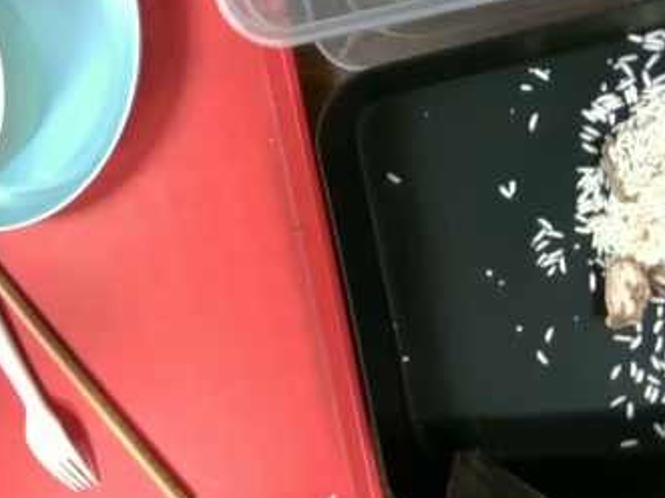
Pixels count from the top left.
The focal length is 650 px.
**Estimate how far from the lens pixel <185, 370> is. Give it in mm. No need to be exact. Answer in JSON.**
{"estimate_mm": 321}

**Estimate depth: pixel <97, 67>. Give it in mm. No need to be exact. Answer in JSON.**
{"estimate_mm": 285}

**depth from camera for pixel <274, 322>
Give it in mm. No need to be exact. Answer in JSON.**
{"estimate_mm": 307}

